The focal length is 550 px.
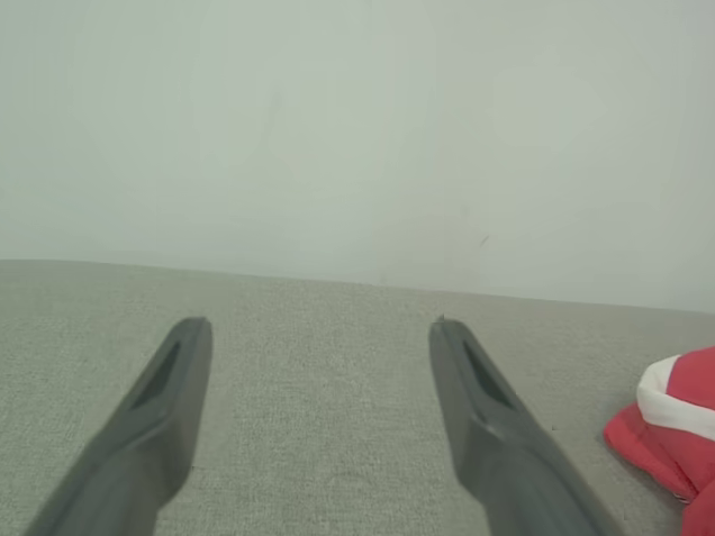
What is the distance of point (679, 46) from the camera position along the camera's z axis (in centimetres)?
63.4

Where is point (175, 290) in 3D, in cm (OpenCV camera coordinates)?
(-14.7, 1.8, 42.8)

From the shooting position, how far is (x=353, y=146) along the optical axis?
2.059 feet

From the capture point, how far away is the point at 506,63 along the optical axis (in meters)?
0.617

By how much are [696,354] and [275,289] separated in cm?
29.8

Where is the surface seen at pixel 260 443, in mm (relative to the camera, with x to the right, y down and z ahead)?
(-51, 92, 277)

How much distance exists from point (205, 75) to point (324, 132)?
5.51 inches

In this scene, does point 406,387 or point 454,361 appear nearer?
point 454,361

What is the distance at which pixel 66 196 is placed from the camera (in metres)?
0.607

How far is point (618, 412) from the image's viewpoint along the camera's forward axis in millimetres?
325

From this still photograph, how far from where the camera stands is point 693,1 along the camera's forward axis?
619 mm

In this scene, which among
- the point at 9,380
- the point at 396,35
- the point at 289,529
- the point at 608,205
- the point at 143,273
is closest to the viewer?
the point at 289,529

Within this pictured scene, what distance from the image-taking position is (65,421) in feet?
0.890

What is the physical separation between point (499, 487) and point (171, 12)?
0.599 metres

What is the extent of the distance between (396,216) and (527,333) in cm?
26.3

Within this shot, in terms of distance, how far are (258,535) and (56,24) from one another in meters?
0.555

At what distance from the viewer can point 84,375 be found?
30.9 cm

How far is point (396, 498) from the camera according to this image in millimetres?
258

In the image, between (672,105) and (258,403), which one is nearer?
(258,403)

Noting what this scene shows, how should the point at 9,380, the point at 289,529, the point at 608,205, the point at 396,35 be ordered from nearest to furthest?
the point at 289,529
the point at 9,380
the point at 396,35
the point at 608,205

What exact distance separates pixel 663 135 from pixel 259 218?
47.4cm

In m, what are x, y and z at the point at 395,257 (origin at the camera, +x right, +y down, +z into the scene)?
(0.044, -0.012, 0.682)
